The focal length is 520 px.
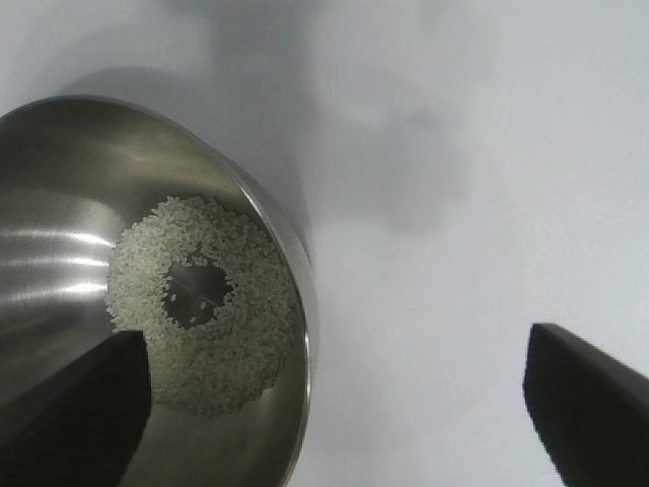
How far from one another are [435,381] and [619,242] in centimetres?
11.0

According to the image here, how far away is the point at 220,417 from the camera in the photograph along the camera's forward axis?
27.6cm

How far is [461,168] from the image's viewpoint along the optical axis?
0.260 meters

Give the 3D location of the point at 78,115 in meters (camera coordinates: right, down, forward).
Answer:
(-0.102, -0.048, 0.216)

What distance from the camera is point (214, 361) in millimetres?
286

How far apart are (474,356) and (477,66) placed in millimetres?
144

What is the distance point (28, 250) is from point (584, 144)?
27.5cm

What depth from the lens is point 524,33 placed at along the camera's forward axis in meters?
0.250

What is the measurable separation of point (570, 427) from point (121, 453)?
90 millimetres

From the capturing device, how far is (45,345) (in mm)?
272

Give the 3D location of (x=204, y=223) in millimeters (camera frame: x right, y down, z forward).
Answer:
(-68, -5, 286)

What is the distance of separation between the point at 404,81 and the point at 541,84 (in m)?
0.065

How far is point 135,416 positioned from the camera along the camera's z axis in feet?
0.373

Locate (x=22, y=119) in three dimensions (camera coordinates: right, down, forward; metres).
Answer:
(-0.121, -0.045, 0.208)

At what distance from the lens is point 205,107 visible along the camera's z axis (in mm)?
295

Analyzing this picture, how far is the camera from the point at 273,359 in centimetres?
27.7

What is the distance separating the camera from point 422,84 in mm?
264

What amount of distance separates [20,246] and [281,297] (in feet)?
0.429
